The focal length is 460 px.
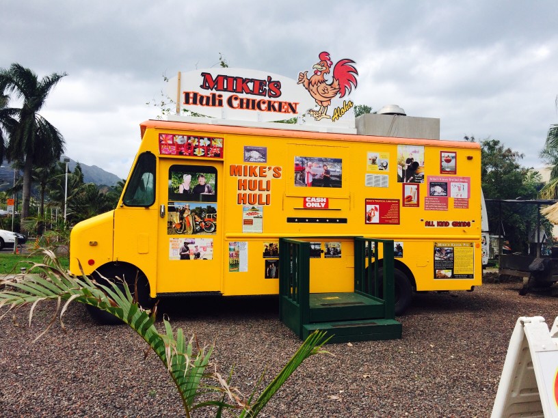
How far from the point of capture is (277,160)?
251 inches

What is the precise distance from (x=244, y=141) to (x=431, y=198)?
2.92 metres

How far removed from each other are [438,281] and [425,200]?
1.22 m

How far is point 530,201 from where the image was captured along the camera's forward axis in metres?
9.80

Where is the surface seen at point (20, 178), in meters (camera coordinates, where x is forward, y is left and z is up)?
(49.31, 27.87, 3.29)

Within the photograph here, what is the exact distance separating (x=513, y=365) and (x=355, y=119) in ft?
18.0

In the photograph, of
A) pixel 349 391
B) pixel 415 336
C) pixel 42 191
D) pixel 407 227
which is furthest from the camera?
pixel 42 191

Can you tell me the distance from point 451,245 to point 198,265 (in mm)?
3739

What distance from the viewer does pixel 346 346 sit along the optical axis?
520 centimetres

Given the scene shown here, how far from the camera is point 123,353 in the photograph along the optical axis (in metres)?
4.80

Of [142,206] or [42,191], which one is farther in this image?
[42,191]

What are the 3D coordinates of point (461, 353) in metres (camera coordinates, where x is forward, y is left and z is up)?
(4.91, -1.96, -1.55)

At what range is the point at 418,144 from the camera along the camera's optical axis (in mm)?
6844

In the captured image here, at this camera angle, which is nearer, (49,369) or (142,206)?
(49,369)

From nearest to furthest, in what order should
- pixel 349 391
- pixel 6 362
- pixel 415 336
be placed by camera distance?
pixel 349 391 < pixel 6 362 < pixel 415 336

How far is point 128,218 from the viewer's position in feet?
19.5

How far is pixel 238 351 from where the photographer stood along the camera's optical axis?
16.2ft

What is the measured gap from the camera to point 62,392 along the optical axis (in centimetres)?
375

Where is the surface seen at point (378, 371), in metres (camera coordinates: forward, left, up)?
(4.32, -0.94, -1.54)

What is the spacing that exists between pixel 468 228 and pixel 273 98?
3580 millimetres

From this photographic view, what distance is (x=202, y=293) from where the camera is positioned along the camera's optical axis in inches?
241

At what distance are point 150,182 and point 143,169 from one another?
183mm

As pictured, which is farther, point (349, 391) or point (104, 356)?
point (104, 356)
